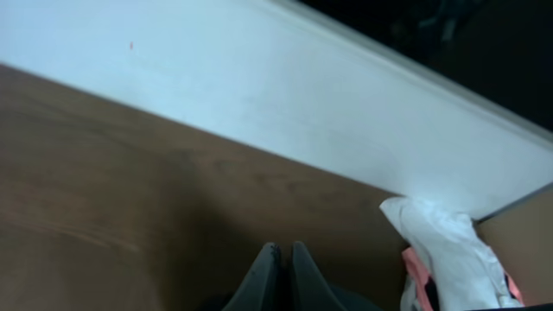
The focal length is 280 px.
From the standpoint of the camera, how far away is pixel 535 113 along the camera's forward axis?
82.8 centimetres

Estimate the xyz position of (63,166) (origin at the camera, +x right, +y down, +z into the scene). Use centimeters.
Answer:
(-42.2, 2.0, 54.5)

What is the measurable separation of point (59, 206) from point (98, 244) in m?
0.100

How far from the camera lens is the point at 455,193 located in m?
0.944

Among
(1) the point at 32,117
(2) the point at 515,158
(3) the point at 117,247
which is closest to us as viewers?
(3) the point at 117,247

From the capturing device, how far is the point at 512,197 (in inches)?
37.42

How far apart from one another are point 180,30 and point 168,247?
432mm

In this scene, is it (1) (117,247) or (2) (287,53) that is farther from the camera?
(2) (287,53)

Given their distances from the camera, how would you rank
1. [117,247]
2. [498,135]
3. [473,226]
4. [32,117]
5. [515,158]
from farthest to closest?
[473,226]
[515,158]
[498,135]
[32,117]
[117,247]

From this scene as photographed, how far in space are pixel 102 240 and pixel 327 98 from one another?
1.811 feet

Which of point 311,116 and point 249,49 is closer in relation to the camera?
point 249,49

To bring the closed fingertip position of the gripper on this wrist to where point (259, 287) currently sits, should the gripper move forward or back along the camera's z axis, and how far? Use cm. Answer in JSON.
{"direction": "back", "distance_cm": 3.1}

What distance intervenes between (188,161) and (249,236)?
23.2 centimetres

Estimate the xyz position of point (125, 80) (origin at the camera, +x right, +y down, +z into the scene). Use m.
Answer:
(-0.361, -0.178, 0.658)

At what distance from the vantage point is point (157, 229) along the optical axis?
546 millimetres

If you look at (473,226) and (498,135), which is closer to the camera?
(498,135)

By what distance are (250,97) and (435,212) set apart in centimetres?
74.4

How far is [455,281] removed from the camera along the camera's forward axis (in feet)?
2.371

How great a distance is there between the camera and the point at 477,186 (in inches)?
35.95

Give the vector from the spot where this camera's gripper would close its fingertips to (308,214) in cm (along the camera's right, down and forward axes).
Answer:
(8.0, 11.8, 63.5)

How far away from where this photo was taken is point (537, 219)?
0.884 m

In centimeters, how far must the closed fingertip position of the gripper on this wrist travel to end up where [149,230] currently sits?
51.9

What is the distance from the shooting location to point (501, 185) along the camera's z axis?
906 mm

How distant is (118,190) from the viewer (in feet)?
1.843

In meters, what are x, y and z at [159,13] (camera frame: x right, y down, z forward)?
(-0.234, -0.281, 0.547)

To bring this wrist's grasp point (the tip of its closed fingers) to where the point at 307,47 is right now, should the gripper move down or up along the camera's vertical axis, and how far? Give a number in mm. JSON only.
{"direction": "up", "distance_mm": 263}

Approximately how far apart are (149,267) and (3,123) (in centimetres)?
41.2
